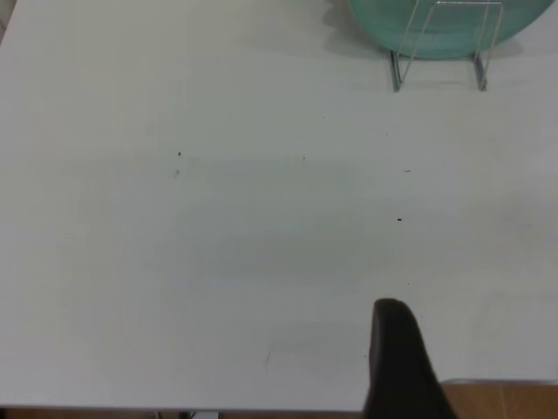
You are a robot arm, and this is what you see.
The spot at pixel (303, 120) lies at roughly 20 inches from the camera.
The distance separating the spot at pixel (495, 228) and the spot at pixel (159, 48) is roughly 15 inches.
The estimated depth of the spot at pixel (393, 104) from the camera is 21 inches.
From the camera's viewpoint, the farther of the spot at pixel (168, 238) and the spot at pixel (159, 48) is the spot at pixel (159, 48).
